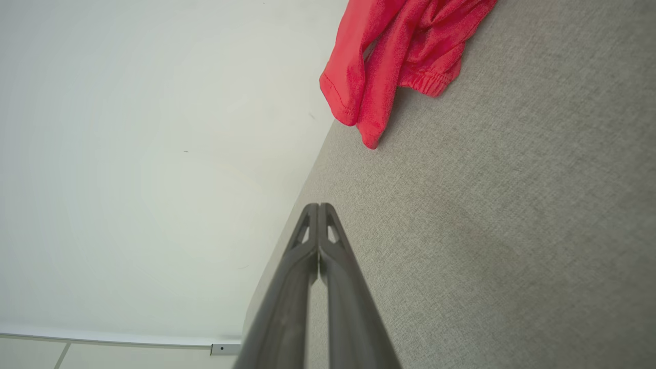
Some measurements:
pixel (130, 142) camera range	0.526 meters
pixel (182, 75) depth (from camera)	0.481 meters
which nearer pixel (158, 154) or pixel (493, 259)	Pixel (493, 259)
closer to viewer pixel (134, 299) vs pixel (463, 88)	Pixel (463, 88)
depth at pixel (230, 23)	0.448 meters
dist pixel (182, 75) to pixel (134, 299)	0.748 meters
